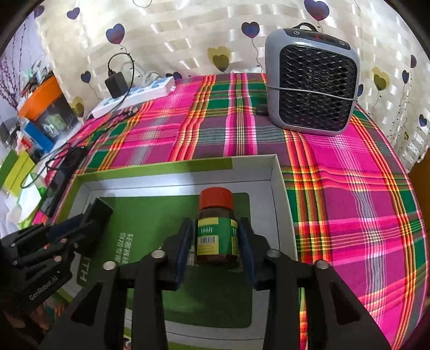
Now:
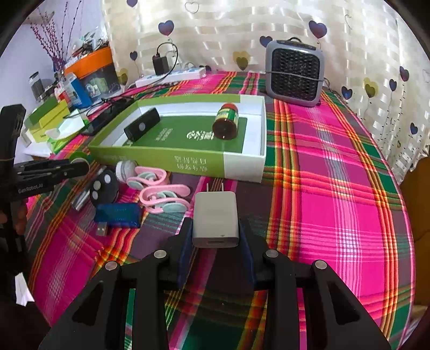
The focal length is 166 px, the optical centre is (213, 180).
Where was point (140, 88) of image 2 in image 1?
[98, 119]
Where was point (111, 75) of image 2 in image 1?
[66, 107]
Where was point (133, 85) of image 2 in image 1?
[91, 115]
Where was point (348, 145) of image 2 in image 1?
[389, 210]
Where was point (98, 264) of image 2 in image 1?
out of view
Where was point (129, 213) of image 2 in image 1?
out of view
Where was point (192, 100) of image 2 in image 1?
[150, 172]
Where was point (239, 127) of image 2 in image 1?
hidden
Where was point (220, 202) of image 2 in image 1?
out of view
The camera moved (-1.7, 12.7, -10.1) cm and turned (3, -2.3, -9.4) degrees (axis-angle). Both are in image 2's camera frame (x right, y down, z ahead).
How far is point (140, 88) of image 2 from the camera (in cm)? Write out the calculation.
In image 1: (98, 119)
Lens distortion: too large to triangulate
Depth by eye ≈ 47.8 cm
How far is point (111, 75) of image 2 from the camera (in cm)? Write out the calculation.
In image 1: (66, 107)
Lens distortion: too large to triangulate
Depth by eye ≈ 45.5 cm
